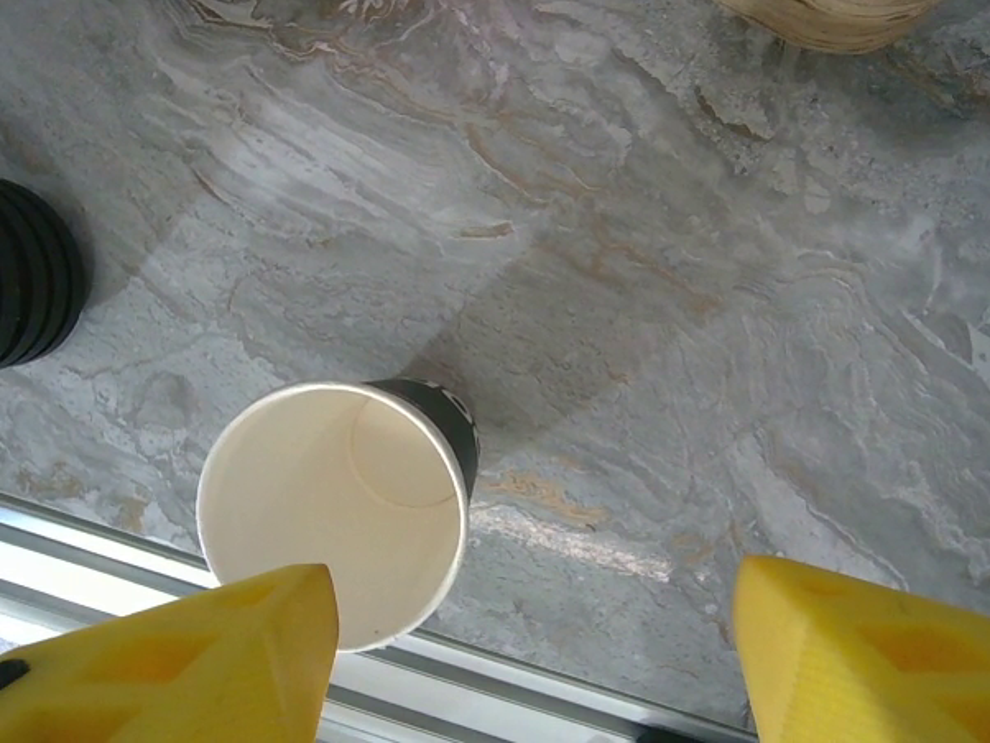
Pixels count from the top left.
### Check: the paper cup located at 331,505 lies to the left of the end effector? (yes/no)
Yes.

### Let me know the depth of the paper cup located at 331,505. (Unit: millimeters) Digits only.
273

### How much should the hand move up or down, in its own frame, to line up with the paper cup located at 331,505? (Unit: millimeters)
105 down

